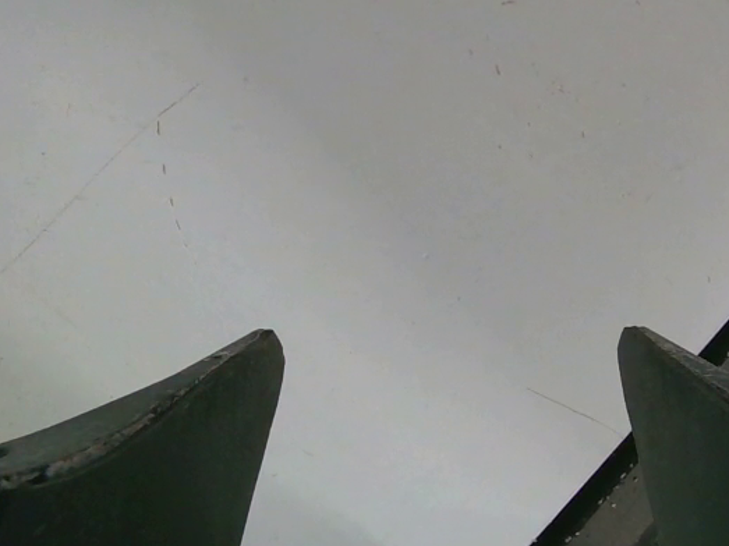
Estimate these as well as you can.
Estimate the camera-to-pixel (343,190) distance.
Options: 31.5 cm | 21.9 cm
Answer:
31.5 cm
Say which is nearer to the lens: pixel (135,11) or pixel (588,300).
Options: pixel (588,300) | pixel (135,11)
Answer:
pixel (135,11)
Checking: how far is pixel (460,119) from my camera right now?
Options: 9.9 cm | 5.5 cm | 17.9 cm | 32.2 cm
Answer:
32.2 cm
